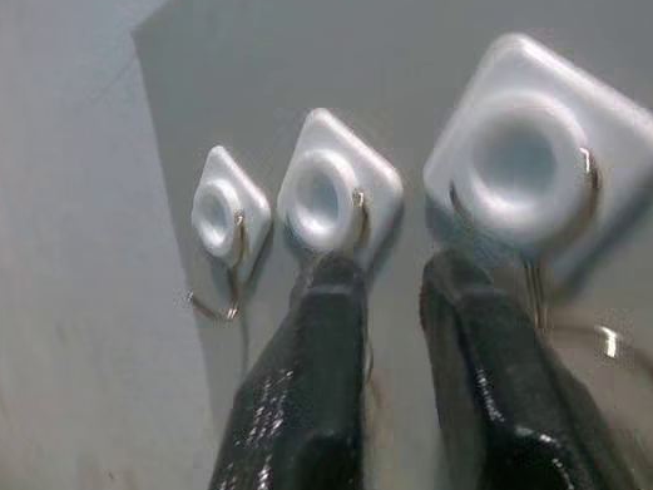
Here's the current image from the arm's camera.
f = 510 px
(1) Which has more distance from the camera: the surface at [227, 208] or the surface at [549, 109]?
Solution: The surface at [227, 208].
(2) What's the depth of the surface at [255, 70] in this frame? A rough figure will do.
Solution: Approximately 17 centimetres.
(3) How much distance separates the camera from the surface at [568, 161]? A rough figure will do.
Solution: Approximately 10 centimetres.
